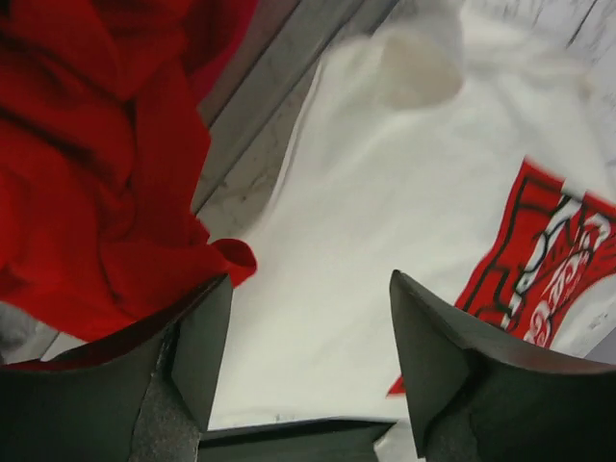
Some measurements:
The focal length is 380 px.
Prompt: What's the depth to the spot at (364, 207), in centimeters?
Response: 25.2cm

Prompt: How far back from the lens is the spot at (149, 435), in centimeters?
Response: 7.5cm

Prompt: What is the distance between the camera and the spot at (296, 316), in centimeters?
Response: 27.7cm

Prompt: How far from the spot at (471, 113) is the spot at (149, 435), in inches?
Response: 10.3in

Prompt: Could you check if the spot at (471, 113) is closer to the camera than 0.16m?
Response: No

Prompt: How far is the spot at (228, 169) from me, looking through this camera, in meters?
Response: 0.250m

